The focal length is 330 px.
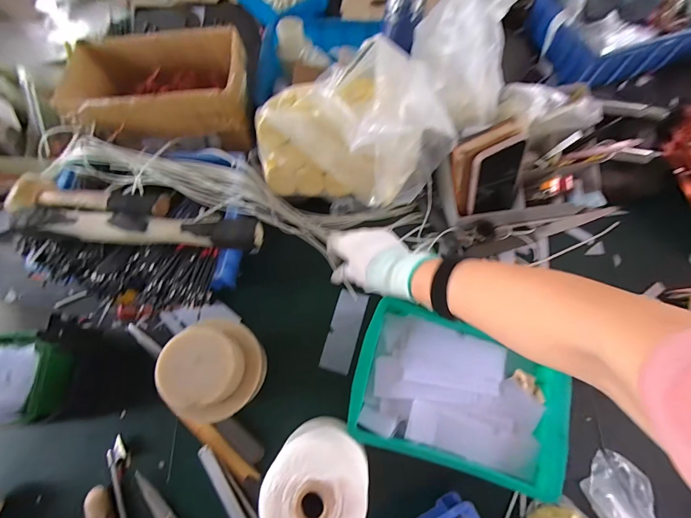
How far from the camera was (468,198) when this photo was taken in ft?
1.591

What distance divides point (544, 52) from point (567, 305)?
64.4 centimetres

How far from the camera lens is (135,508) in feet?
1.383

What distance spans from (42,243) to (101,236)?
0.128 meters

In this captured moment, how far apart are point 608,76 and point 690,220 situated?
0.304 meters

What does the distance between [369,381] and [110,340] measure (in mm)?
384

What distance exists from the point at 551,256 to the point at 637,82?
456 mm

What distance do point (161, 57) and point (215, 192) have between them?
264 mm

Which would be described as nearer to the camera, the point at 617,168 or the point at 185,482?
the point at 185,482

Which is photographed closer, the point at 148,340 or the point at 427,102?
the point at 427,102

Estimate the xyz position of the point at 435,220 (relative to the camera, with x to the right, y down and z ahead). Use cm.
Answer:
(14.6, -6.2, 53.8)

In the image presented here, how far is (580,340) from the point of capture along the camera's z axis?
0.745 feet

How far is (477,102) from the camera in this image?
44.5 cm

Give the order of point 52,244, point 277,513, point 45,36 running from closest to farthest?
point 277,513, point 52,244, point 45,36

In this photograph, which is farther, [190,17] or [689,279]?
[190,17]

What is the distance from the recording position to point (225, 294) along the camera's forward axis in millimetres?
525

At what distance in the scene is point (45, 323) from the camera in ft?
1.639

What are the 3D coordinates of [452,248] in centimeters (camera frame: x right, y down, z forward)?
(16.9, -1.7, 52.5)

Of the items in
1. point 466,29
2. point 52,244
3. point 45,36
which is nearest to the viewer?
point 466,29

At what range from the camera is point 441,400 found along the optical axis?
415 mm

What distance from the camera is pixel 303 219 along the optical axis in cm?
54.0

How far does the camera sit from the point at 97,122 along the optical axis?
496 millimetres

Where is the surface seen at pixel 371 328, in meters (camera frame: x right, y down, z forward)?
(0.034, 0.092, 0.433)
